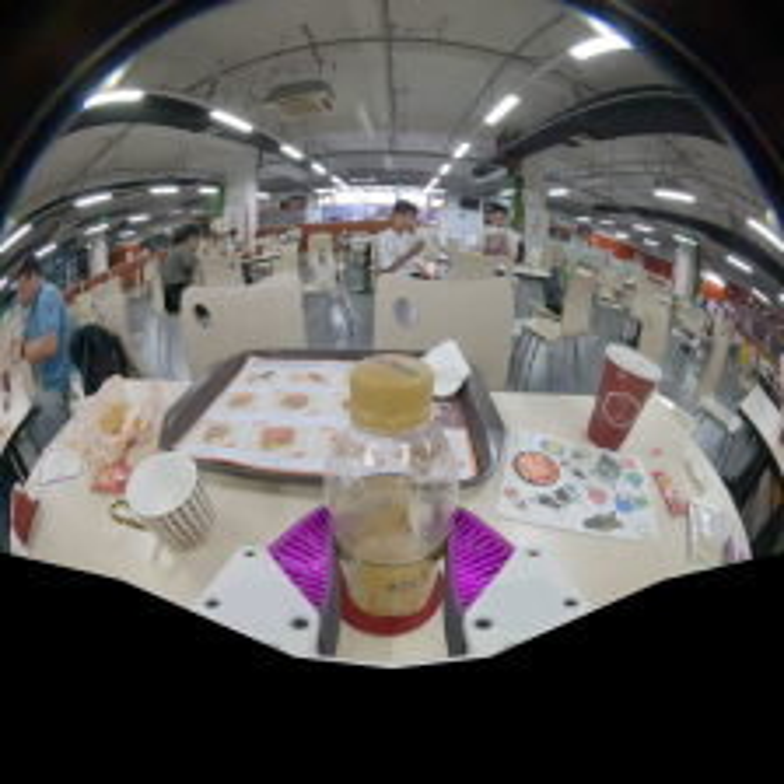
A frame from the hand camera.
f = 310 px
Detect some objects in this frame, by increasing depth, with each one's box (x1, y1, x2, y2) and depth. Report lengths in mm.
striped white mug: [108, 452, 214, 553], 208 mm
red paper cup: [588, 343, 662, 452], 282 mm
colorful printed paper sheet: [497, 430, 658, 539], 295 mm
dark brown serving tray: [161, 350, 504, 486], 355 mm
colorful printed paper sheet: [175, 357, 480, 480], 378 mm
crumpled white napkin: [424, 340, 469, 396], 443 mm
beige chair: [182, 273, 308, 378], 657 mm
beige chair: [374, 273, 514, 392], 674 mm
beige chair: [448, 252, 514, 280], 1468 mm
beige chair: [514, 270, 595, 388], 1617 mm
beige chair: [200, 256, 245, 287], 1769 mm
beige chair: [304, 234, 354, 336], 2470 mm
beige chair: [273, 242, 301, 276], 3123 mm

